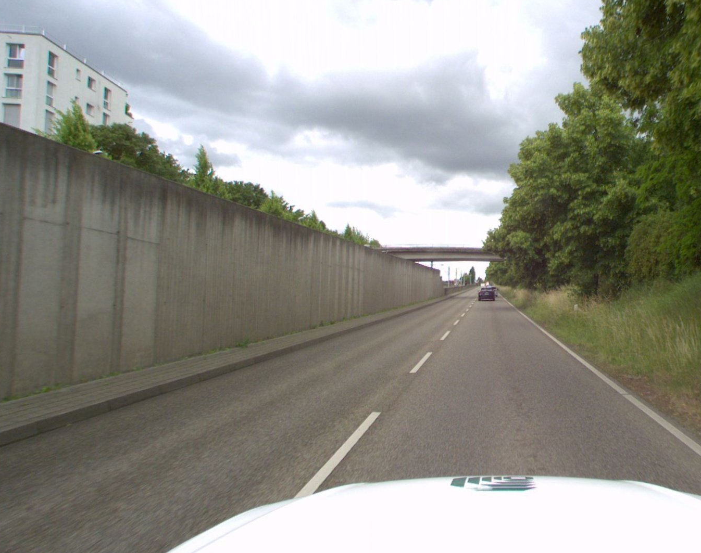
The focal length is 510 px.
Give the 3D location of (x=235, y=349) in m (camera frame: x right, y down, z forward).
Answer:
(-2.37, 1.62, 12.33)

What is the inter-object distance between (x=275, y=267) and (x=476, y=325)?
345 inches

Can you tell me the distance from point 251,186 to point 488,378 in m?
79.9

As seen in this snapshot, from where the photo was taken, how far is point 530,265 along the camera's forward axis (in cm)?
3157

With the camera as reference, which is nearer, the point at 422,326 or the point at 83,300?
the point at 83,300

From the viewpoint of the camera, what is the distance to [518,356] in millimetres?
10641

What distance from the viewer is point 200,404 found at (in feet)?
25.0

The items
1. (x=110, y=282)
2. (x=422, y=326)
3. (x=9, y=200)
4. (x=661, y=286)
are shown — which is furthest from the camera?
(x=422, y=326)

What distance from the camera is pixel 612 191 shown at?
1658cm

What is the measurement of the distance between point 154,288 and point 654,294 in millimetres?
13236

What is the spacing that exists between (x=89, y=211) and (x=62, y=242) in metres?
0.68

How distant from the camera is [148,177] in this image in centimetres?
994

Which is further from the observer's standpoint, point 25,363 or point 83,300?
point 83,300

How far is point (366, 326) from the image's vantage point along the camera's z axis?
20609 millimetres

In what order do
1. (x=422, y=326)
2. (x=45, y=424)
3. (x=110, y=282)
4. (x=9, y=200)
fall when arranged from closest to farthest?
(x=45, y=424)
(x=9, y=200)
(x=110, y=282)
(x=422, y=326)

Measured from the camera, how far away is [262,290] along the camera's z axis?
46.7 ft

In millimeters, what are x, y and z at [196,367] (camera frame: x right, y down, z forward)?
(-2546, 1597, 9985)

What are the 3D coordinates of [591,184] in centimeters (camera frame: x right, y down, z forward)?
(915, -350, 1774)

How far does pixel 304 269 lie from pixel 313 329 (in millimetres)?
2122

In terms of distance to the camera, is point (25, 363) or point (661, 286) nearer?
point (25, 363)

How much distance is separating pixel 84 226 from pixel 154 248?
1.57 meters

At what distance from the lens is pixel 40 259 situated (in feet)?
26.0

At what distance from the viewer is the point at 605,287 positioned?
62.6ft
